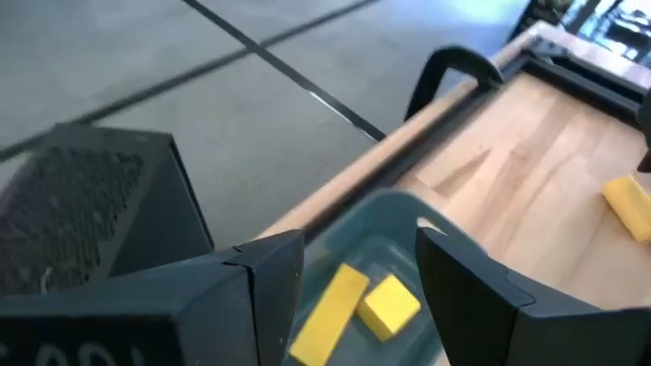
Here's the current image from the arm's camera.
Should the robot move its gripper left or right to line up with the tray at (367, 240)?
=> right
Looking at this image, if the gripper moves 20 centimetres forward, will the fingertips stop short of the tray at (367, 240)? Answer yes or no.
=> No.
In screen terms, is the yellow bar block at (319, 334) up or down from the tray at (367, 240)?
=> down
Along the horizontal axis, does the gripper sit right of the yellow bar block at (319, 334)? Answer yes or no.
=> Yes.
